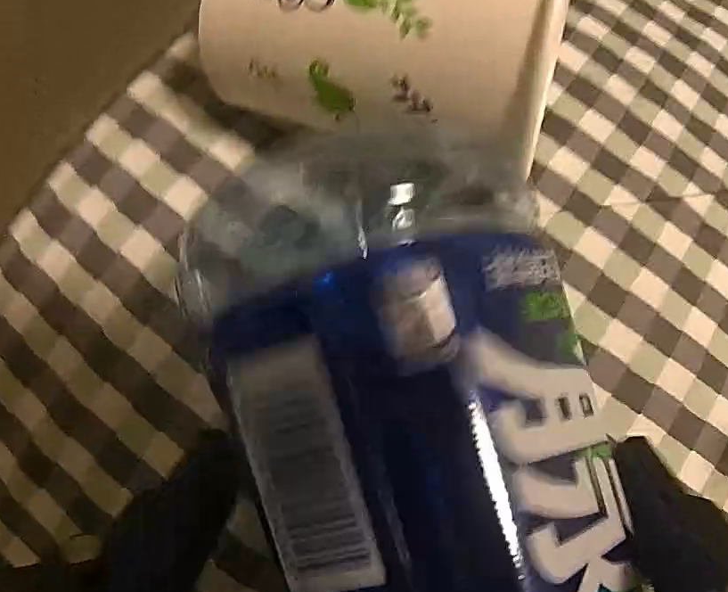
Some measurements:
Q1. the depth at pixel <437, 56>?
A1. Around 3.6 in.

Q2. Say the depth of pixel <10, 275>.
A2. Around 5.6 in.

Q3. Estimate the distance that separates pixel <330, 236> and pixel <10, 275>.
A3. Around 4.8 in.

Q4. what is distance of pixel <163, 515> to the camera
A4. Around 3.2 in.

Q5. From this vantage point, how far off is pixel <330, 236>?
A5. Around 3.0 in.

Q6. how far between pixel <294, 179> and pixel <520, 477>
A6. Around 2.1 in.

